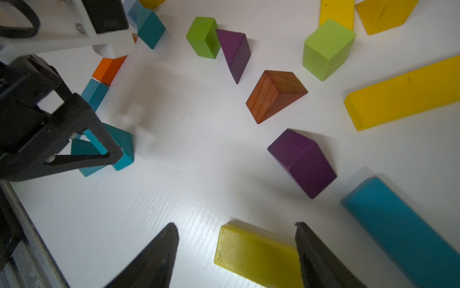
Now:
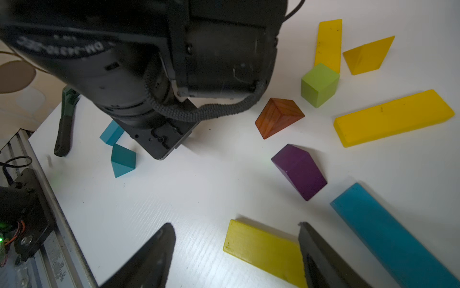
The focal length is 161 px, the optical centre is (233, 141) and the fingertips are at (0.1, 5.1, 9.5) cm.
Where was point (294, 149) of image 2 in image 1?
[296, 137]
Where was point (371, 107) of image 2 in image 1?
[395, 77]
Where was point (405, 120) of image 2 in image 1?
[440, 93]
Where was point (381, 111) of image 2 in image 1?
[408, 82]
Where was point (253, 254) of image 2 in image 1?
[249, 267]
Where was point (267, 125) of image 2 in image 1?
[261, 106]
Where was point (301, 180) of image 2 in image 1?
[306, 177]
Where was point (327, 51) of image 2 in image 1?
[336, 4]
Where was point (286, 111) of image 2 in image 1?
[285, 88]
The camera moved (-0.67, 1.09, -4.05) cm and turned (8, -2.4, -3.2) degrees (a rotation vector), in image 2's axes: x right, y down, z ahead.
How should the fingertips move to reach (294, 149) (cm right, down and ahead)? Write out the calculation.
Match in image 1: (296, 137)
Lens distortion: small
Without the rotation = (296, 137) rotated by (-8, 2.4, 3.2) degrees = (304, 164)
Disparity in y = 164 - 149 = 15 px
Pixels from centre = 164 - 141 = 23 px
Depth = (focal length * move down - pixels from centre * move ahead) / disparity = (161 * 1.09 - 23 * (-4.05)) / 15 = (175.49 - (-93.15)) / 15 = 268.64 / 15 = 17.9 cm
Right of the camera = (x - centre x) * depth / focal length = (294 - 233) * 17.9 / 161 = 6.8 cm
Down from the camera = (y - centre y) * depth / focal length = (149 - 141) * 17.9 / 161 = 0.9 cm
Offset = (right, down, depth) - fingertips = (6.8, 0.9, 17.9) - (0.1, 5.1, 9.5) = (6.7, -4.2, 8.4) cm
Between the fingers? no
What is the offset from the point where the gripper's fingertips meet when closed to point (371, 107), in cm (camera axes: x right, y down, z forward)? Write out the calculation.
Match in image 1: (395, 77)
Lens distortion: small
Without the rotation = (395, 77) rotated by (-8, 2.4, 3.2) degrees = (405, 109)
Disparity in x = 405 - 371 = 34 px
Pixels from centre = 405 - 233 = 172 px
Depth = (focal length * move right - pixels from centre * move ahead) / disparity = (161 * (-0.67) - 172 * (-4.05)) / 34 = (-107.87 - (-696.6)) / 34 = 588.73 / 34 = 17.3 cm
Right of the camera ≈ 14.8 cm
Down from the camera ≈ -3.4 cm
Offset = (right, down, depth) - fingertips = (14.8, -3.4, 17.3) - (0.1, 5.1, 9.5) = (14.7, -8.5, 7.8) cm
Between the fingers? no
